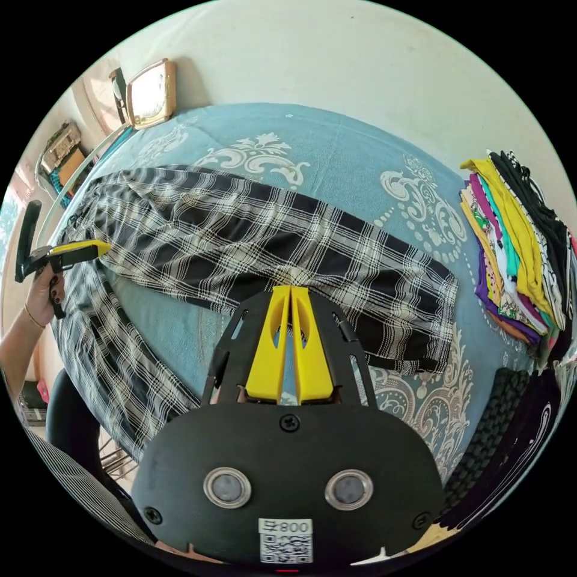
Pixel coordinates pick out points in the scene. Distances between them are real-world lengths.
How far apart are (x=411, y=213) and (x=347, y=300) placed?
0.992ft

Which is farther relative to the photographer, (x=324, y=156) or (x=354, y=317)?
(x=324, y=156)

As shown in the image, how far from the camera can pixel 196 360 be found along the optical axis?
232 millimetres

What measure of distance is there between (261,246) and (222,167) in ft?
0.950

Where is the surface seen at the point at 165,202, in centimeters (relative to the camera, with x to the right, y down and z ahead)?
(-30.7, -22.7, 31.4)

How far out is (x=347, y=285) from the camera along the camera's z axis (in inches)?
10.27

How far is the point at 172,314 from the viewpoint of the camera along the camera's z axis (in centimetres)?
24.9

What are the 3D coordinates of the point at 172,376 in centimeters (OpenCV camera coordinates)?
(-19.2, 13.4, 21.7)

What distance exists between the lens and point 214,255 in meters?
0.260

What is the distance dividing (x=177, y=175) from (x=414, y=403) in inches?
30.33

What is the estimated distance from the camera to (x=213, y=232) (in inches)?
11.08

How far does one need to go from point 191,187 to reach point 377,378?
563 millimetres

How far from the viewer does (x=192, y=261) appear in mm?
257

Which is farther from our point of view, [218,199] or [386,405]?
[218,199]

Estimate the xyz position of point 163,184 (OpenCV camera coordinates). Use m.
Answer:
(-0.357, -0.312, 0.334)

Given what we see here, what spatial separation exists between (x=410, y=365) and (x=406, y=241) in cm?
24.8

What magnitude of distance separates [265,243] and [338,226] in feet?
0.468

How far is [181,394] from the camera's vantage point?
20.8 centimetres

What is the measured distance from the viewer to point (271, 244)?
0.274 metres

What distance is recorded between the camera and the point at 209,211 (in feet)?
0.989

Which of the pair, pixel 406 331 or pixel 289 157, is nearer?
pixel 406 331
